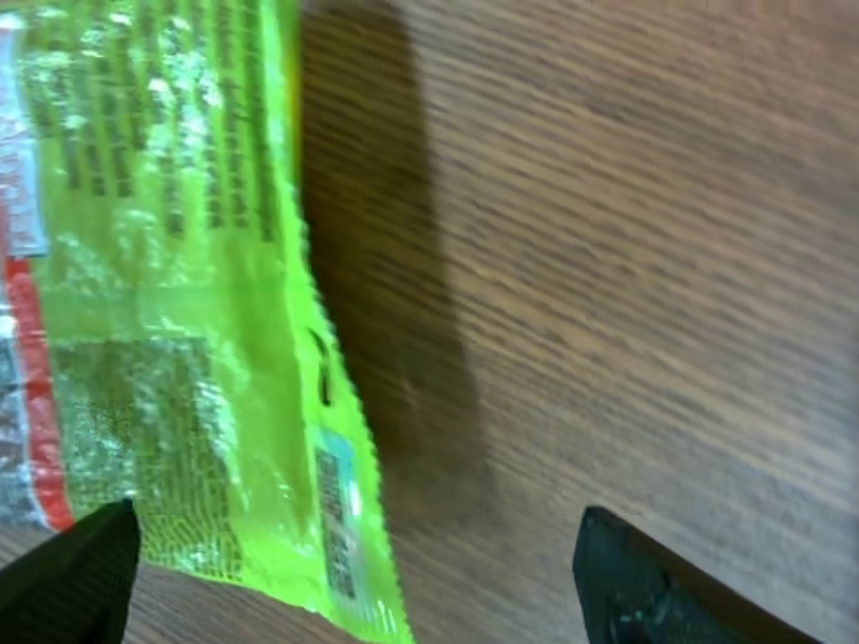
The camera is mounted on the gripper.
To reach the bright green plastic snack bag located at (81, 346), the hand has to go left.
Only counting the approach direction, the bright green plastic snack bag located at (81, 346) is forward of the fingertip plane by 4.2 cm.
